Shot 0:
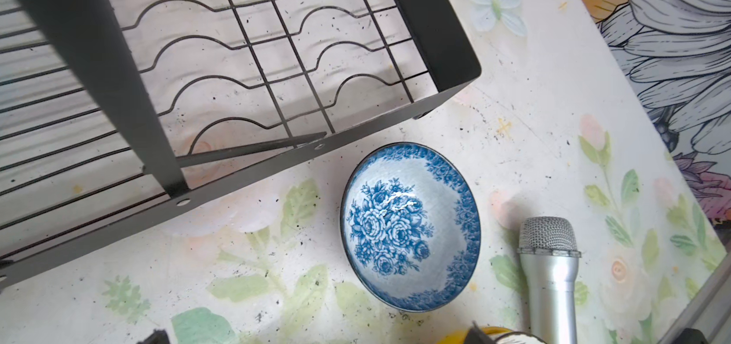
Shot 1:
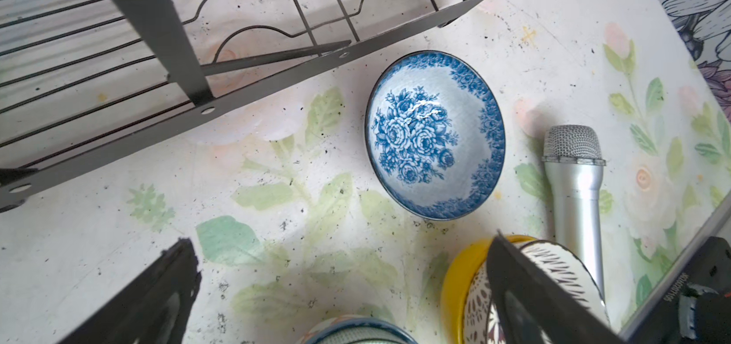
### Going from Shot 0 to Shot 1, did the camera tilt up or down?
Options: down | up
down

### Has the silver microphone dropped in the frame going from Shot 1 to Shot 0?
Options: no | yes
yes

